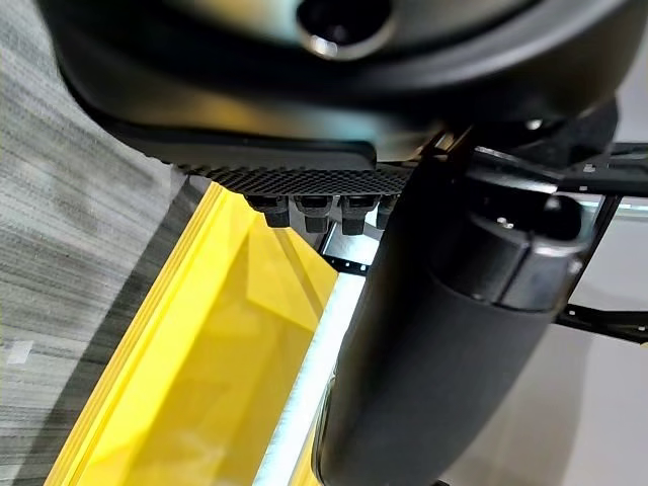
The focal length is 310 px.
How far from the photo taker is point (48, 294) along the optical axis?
1.767 ft

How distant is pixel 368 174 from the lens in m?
0.09

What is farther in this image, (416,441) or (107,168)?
(107,168)

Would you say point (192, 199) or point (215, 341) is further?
point (192, 199)

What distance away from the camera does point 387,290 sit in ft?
0.21

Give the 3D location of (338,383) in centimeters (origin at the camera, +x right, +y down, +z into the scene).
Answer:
(0.0, 3.4, 8.3)

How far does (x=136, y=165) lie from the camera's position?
601 mm

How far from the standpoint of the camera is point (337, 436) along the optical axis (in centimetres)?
8.6

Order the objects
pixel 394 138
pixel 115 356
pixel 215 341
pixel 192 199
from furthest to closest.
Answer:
pixel 192 199
pixel 215 341
pixel 115 356
pixel 394 138

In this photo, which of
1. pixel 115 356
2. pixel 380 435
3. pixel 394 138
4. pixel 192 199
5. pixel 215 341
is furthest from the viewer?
pixel 192 199

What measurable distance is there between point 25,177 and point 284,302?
0.50 m

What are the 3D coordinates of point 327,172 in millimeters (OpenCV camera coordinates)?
(-3, -24, 87)

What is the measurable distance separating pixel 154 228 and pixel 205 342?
0.902ft

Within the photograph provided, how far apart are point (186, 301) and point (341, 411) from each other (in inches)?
20.76

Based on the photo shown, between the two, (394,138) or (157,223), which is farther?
(157,223)

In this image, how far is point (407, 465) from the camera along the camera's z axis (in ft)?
0.26

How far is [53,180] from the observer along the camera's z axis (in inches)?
20.06

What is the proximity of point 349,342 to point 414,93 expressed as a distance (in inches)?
2.24

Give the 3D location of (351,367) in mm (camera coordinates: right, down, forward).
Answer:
(3, 27, 77)

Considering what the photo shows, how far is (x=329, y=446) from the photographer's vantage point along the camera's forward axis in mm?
90

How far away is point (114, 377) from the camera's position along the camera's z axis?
48.3 cm

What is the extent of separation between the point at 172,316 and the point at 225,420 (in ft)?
0.95

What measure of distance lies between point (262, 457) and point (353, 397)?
2.908 ft
